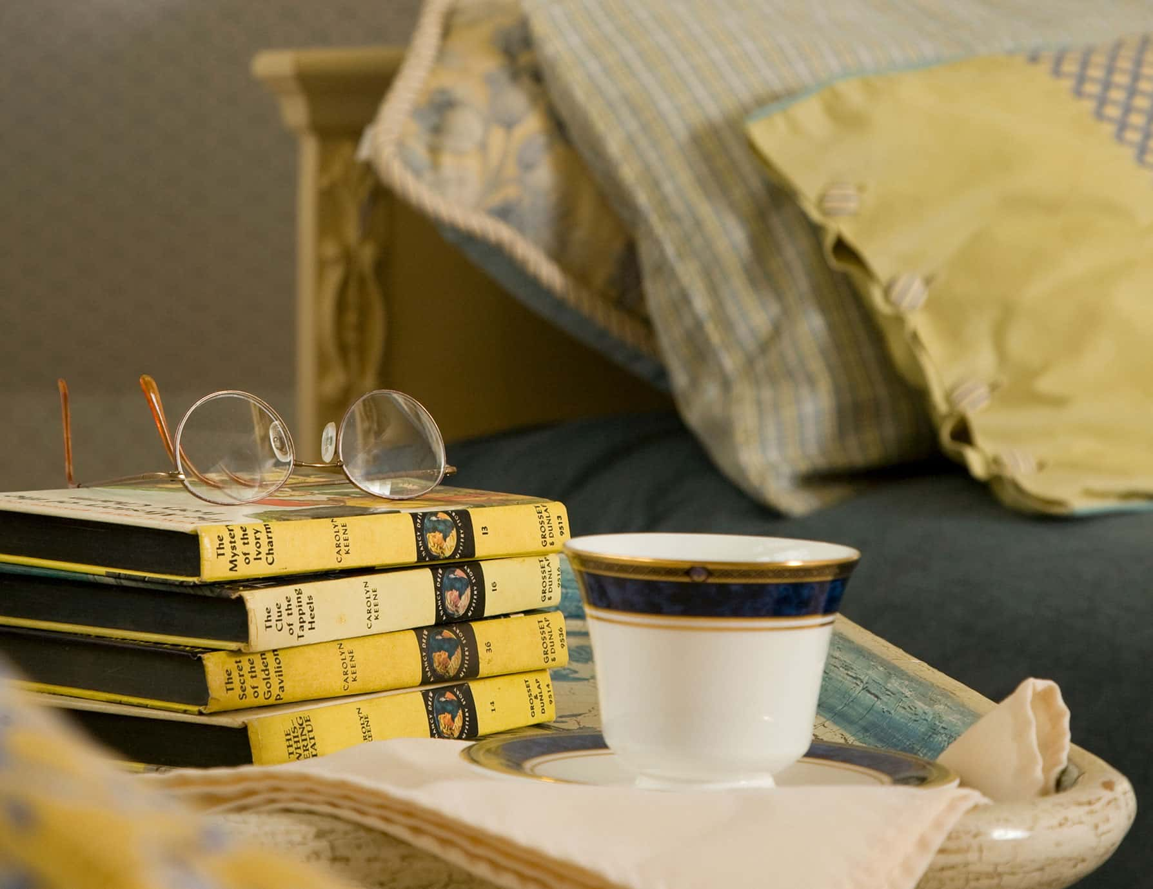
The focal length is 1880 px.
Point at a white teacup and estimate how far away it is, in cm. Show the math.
Position in the image: (708, 649)
Edge pixels: (701, 534), (718, 786)
Size in the image = sqrt((718 - 701)^2 + (786 - 534)^2) = 253 px
True size ≈ 7.5 cm
Distance = focal length * true size / size in the image = 1880 * 7.5 / 253 = 55.7 cm
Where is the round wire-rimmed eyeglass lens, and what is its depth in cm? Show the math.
Position in the image: (233, 449)
Edge pixels: (177, 431), (291, 466)
Size in the image = sqrt((291 - 177)^2 + (466 - 431)^2) = 119 px
True size ≈ 4.4 cm
Distance = focal length * true size / size in the image = 1880 * 4.4 / 119 = 69.5 cm
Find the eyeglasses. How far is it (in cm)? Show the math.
Position in the image: (267, 453)
Edge pixels: (67, 439), (444, 453)
Size in the image = sqrt((444 - 67)^2 + (453 - 439)^2) = 377 px
True size ≈ 14.2 cm
Distance = focal length * true size / size in the image = 1880 * 14.2 / 377 = 70.8 cm
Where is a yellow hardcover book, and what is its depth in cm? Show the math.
Position in the image: (315, 720)
Edge pixels: (43, 702), (554, 707)
Size in the image = sqrt((554 - 43)^2 + (707 - 702)^2) = 511 px
True size ≈ 17.2 cm
Distance = focal length * true size / size in the image = 1880 * 17.2 / 511 = 63.3 cm
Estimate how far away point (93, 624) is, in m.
0.626
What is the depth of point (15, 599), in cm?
63.9
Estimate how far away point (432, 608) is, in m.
0.659
